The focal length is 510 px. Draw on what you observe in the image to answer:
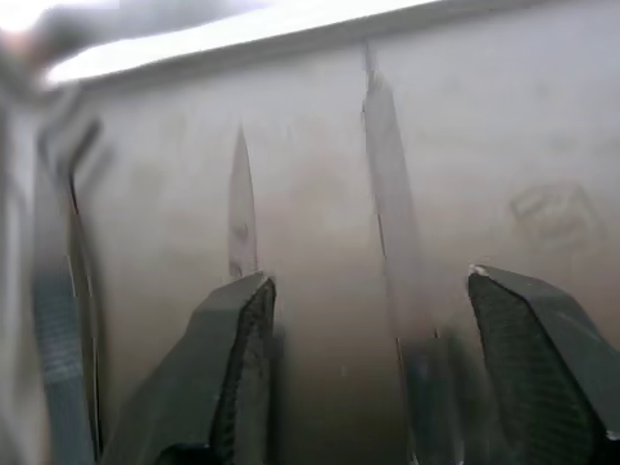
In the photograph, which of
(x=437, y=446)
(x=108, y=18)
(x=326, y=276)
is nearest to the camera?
(x=437, y=446)

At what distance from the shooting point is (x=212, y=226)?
4.92 inches

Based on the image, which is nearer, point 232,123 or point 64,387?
point 64,387

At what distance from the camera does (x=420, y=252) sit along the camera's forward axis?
0.118 meters

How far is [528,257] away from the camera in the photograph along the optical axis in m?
0.116

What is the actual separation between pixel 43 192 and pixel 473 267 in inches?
4.20

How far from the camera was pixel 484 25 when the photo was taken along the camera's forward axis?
160 mm

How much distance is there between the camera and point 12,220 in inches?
4.82

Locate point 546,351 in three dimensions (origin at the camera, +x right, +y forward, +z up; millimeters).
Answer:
(33, 69, -16)

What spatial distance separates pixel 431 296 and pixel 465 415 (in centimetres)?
2.6

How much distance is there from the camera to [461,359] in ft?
0.340

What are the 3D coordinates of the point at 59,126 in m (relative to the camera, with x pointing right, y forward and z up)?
(-0.067, 0.137, 0.029)

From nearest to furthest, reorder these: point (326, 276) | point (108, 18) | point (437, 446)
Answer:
point (437, 446) → point (326, 276) → point (108, 18)

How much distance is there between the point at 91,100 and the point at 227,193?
50 millimetres

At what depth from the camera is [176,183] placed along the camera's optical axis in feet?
0.430

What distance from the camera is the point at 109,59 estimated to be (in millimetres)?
155

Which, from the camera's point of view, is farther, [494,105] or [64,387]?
[494,105]

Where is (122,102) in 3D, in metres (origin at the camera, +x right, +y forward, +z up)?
(-0.052, 0.142, 0.036)

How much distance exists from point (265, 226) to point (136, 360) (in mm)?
44

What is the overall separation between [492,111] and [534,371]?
0.301ft

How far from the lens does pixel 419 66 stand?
14.8 centimetres

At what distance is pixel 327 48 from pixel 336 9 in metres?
0.017

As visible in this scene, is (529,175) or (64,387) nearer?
(64,387)
